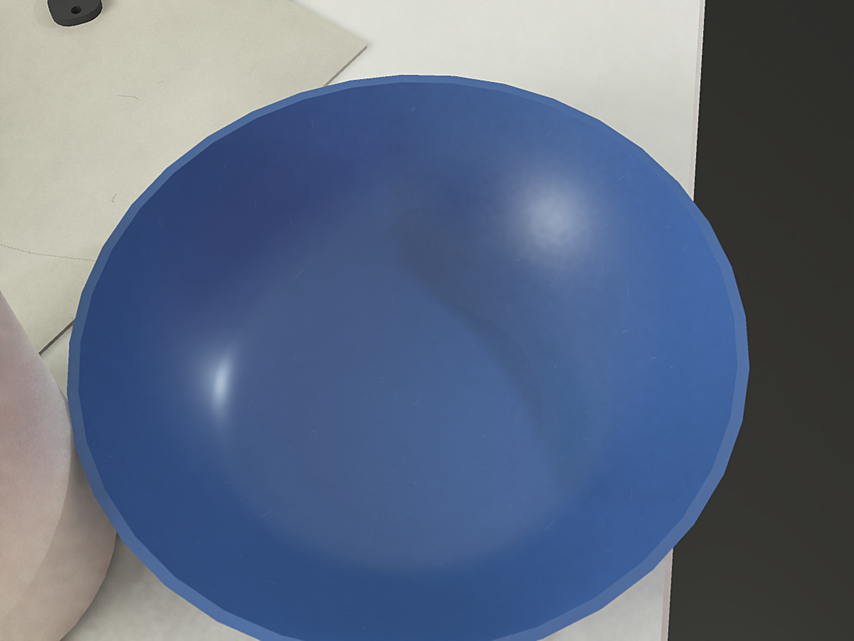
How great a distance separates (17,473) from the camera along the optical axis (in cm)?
28.7

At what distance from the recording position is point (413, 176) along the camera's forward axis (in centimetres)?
39.0

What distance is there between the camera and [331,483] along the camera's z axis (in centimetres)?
35.9

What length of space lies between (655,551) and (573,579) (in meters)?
0.027

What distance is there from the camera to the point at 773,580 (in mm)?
960

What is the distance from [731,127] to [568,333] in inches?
34.23

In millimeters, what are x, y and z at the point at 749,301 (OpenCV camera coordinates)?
(278, -16, 1090)

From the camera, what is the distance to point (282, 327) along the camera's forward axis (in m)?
0.385

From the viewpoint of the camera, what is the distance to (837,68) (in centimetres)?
122.3

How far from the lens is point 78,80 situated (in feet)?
1.466

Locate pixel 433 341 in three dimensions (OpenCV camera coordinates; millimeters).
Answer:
(2, 6, 382)

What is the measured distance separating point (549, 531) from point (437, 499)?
3.4 cm

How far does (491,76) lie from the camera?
0.442m

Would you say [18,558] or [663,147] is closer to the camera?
[18,558]

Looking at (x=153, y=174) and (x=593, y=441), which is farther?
(x=153, y=174)

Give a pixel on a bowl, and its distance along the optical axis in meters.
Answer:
(408,366), 0.378 meters

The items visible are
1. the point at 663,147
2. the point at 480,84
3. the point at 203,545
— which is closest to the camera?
the point at 203,545

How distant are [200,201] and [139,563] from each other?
4.14 inches
